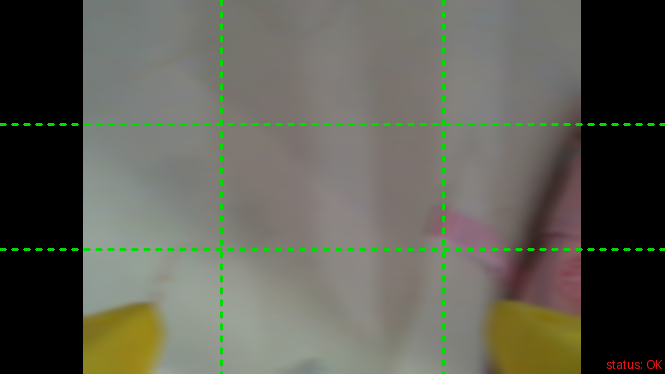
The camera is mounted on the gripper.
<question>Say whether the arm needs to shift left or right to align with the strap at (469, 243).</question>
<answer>right</answer>
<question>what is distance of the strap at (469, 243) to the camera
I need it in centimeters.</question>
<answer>26.7 cm</answer>
